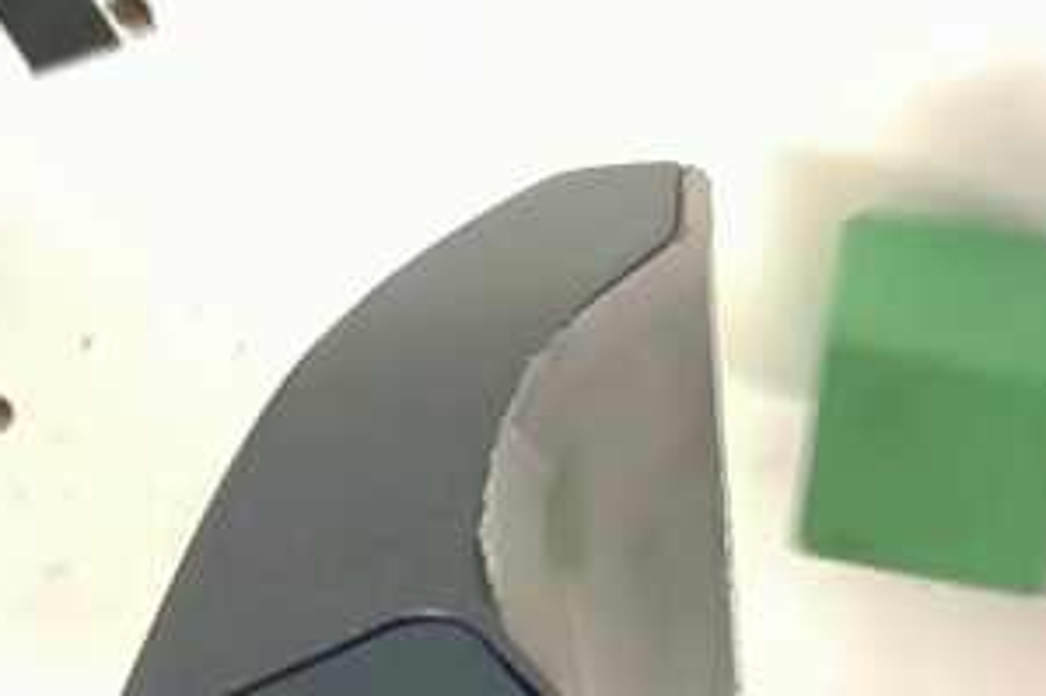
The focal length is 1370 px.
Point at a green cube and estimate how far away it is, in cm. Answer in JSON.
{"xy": [956, 400], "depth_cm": 19.2}
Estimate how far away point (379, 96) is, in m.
0.23
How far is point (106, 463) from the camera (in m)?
0.29
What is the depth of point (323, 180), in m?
0.24
